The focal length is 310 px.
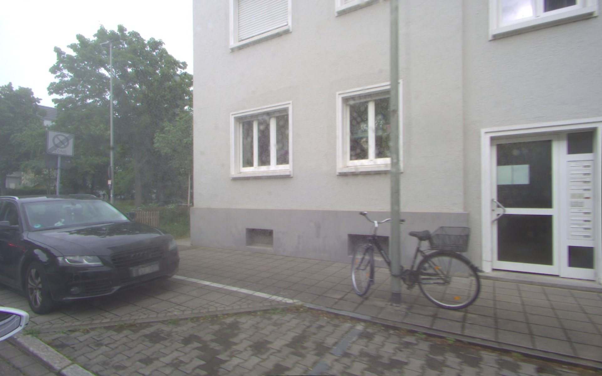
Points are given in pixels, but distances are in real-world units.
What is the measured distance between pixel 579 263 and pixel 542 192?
3.59 feet

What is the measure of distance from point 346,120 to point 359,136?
1.70ft

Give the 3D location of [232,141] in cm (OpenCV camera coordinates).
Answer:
(-173, -126, 774)

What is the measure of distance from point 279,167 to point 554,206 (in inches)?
201

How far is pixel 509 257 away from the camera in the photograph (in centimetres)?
501

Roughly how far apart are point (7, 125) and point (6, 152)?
2.60 meters

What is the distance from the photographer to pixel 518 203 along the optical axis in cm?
497

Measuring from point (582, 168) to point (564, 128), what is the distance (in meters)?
0.63

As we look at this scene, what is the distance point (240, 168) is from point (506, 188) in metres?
5.68

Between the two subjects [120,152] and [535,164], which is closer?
[535,164]

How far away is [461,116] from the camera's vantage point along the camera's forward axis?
5079mm

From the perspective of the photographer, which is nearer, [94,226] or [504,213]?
[94,226]

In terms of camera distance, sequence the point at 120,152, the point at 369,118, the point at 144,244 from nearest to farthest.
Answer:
1. the point at 144,244
2. the point at 369,118
3. the point at 120,152

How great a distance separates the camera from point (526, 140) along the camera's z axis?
4.90 m

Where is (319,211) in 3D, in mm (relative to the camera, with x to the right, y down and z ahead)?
(379, 344, 6381)

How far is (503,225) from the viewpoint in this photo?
198 inches

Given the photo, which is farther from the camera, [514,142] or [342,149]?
[342,149]

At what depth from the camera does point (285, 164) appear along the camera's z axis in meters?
7.32

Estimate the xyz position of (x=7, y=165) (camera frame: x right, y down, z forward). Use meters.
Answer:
(-28.75, -2.63, 30.06)

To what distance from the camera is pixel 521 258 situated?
488 centimetres

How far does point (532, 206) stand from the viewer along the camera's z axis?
4859mm

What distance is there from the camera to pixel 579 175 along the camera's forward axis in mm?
4552

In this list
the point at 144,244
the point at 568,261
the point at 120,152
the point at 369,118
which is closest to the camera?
the point at 144,244
